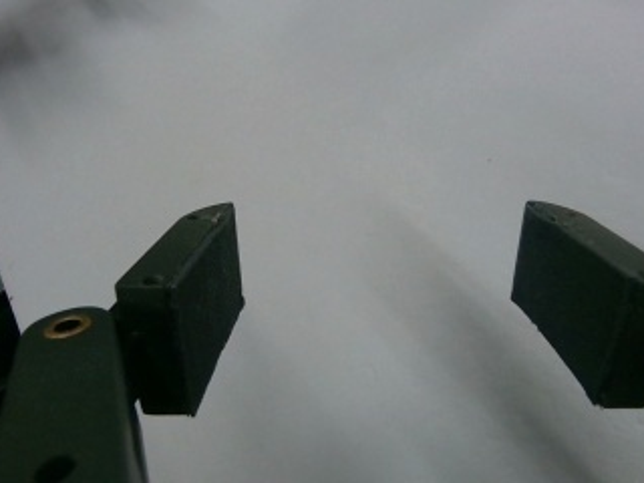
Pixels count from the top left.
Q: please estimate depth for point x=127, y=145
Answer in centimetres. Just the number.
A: 24.5
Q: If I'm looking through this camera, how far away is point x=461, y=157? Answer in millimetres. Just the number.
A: 165
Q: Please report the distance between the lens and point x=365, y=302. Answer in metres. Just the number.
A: 0.151
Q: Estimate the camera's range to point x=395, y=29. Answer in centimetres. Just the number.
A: 21.5
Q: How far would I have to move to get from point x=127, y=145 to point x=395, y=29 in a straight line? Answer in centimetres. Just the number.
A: 15.5
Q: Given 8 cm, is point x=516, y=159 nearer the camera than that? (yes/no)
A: No
